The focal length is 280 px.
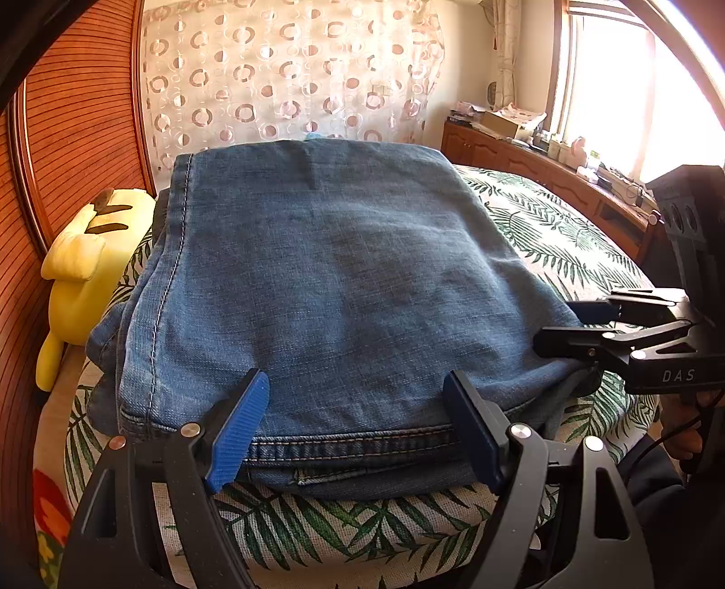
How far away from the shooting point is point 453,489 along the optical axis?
9.5 centimetres

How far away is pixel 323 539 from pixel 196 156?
241 millimetres

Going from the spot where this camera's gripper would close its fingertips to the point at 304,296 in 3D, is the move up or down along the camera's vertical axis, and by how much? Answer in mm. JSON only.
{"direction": "up", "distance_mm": 38}

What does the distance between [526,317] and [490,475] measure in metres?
0.100

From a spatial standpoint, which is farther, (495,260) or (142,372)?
(495,260)

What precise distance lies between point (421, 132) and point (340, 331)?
2273 millimetres

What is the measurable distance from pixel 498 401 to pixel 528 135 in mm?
2019

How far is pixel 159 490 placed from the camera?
3.02 inches

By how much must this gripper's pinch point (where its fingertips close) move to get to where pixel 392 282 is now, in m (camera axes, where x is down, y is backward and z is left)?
(-0.046, -0.006, -0.018)

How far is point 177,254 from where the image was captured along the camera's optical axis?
13.0 centimetres

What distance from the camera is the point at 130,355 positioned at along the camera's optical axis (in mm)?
84

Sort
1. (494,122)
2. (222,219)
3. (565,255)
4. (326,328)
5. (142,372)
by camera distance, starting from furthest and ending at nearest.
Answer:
1. (494,122)
2. (565,255)
3. (222,219)
4. (326,328)
5. (142,372)

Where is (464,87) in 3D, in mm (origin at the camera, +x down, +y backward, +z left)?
(-1777, -1650, -887)

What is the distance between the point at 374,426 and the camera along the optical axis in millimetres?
96

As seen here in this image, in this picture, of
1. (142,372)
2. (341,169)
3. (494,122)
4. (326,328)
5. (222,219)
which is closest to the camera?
(142,372)

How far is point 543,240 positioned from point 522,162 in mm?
1492

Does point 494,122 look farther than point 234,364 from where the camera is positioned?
Yes

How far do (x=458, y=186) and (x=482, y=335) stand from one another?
0.129 m

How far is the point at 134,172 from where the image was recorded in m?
0.733

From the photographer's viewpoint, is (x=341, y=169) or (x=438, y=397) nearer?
(x=438, y=397)

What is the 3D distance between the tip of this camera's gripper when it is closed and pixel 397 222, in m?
0.094

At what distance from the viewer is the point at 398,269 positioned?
14.0cm

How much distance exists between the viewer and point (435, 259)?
0.146 meters

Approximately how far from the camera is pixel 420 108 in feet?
5.619

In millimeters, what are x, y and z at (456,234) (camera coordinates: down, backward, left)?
(-44, -166, -64)

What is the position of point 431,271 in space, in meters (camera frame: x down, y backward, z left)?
(-0.017, -0.141, -0.039)

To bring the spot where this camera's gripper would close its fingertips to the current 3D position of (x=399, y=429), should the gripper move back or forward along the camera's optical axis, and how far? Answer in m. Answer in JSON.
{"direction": "back", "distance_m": 0.035}
